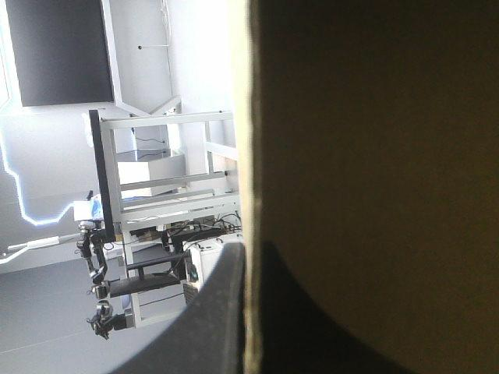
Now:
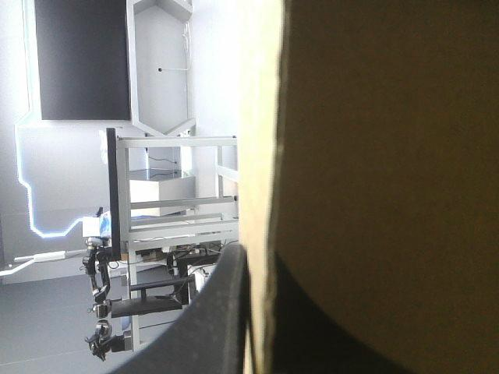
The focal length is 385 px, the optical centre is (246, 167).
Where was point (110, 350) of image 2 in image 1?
[112, 328]
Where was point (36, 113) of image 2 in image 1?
[16, 100]
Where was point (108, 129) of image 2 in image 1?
[91, 112]
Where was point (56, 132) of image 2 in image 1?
[38, 117]
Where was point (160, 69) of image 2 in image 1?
[140, 47]
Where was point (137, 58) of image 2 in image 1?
[115, 37]
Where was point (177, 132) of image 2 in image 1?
[162, 111]
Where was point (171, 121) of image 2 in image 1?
[156, 99]
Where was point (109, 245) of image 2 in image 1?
[102, 228]
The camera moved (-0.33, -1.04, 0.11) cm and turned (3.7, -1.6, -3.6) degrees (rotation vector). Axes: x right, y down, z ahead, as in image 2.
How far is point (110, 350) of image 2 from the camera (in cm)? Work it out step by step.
Same point in image 1: (112, 328)
Lens distortion: small
Corrected for the turn = (112, 328) rotated by (-3.7, 1.6, 3.6) degrees = (109, 348)
Disparity in y = 348 − 350 = -2 px, too small to triangulate
Estimated depth ≈ 236.0 cm
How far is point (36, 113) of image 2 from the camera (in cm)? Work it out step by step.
Same point in image 1: (16, 100)
Lens distortion: small
Corrected for the turn = (16, 100) rotated by (-3.7, 1.6, 3.6) degrees = (36, 113)
Disparity in x = 36 − 36 = 0 px, too small to triangulate
Estimated depth ≈ 436.4 cm
